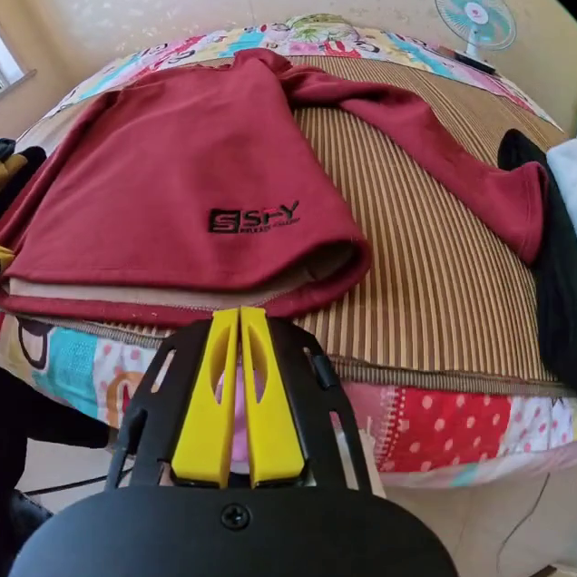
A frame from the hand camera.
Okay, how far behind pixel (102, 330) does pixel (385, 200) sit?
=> 116mm
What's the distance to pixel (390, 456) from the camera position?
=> 192mm
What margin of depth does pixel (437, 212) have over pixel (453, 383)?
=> 110mm
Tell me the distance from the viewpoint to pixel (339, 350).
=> 217mm
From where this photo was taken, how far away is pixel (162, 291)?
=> 216mm
